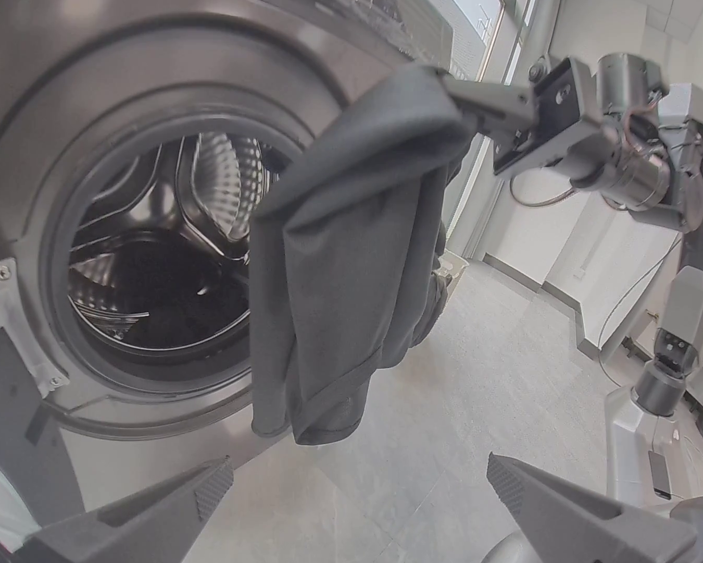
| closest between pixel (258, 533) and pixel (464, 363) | Pixel (258, 533) |
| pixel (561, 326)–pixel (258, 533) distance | 2191 mm |
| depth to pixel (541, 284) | 2099 mm |
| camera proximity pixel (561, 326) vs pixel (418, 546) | Pixel (418, 546) |
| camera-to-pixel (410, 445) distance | 633 mm |
